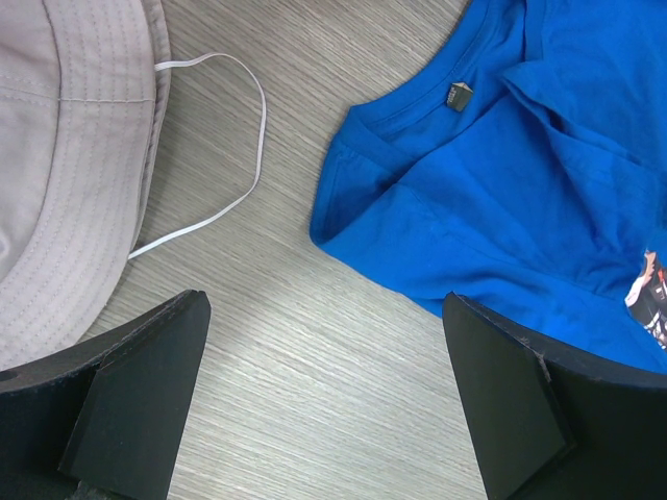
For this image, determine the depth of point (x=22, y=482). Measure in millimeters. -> Point (x=22, y=482) sits about 63 millimeters away.
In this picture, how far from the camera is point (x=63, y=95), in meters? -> It's about 0.220 meters away.
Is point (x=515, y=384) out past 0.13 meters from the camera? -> No.
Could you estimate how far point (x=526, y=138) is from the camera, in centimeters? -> About 28.6 centimeters from the camera.
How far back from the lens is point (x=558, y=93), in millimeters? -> Depth: 292 millimeters.
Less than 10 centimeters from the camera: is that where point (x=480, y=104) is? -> No.
